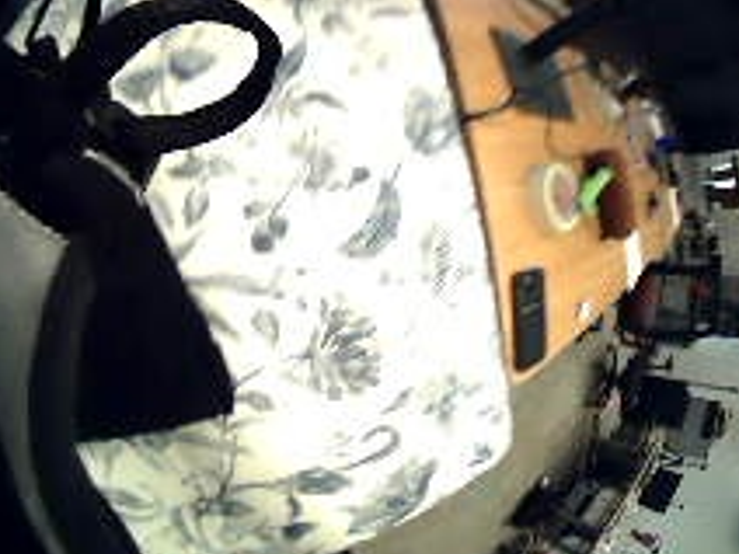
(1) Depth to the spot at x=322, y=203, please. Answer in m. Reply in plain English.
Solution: The camera sees the spot at x=322, y=203 at a depth of 0.199 m.
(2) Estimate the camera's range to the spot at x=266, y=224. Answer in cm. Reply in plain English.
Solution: Measured from the camera, the spot at x=266, y=224 is 18.3 cm away.
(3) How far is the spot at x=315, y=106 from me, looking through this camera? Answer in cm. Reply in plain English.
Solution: From the viewpoint of this photo, the spot at x=315, y=106 is 19.2 cm away.
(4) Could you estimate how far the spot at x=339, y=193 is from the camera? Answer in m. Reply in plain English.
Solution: The spot at x=339, y=193 lies at roughly 0.204 m from the camera.
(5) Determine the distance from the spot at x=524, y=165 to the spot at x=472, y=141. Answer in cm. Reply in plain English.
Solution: The spot at x=472, y=141 lies at a distance from the spot at x=524, y=165 of about 11.7 cm.
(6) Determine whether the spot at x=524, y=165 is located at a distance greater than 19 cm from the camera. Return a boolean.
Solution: True
